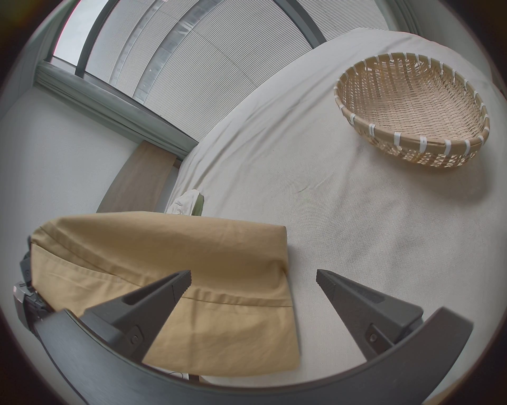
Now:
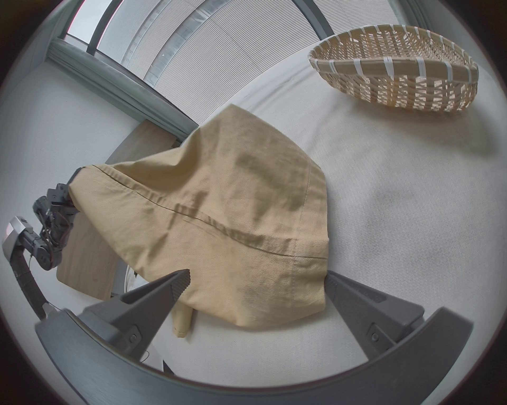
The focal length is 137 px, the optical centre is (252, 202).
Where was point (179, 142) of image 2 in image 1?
[179, 160]
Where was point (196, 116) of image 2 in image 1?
[194, 133]
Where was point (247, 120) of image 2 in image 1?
moved
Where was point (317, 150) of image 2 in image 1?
[349, 199]
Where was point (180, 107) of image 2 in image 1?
[177, 126]
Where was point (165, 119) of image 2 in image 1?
[163, 139]
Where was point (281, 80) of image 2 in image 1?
[288, 101]
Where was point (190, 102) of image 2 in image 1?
[187, 120]
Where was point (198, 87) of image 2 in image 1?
[194, 104]
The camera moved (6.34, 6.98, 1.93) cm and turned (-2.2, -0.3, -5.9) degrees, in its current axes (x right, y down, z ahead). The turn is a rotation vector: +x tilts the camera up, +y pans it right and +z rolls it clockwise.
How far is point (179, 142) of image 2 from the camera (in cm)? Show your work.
In image 1: (179, 160)
Lens distortion: too large to triangulate
Depth ≈ 128.7 cm
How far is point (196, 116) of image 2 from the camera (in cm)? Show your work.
In image 1: (194, 133)
Lens distortion: too large to triangulate
Depth ≈ 116.2 cm
